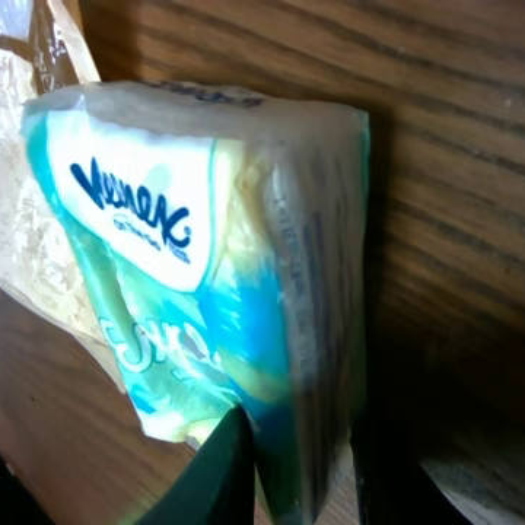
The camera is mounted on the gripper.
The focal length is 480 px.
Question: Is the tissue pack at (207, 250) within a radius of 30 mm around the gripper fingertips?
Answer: no

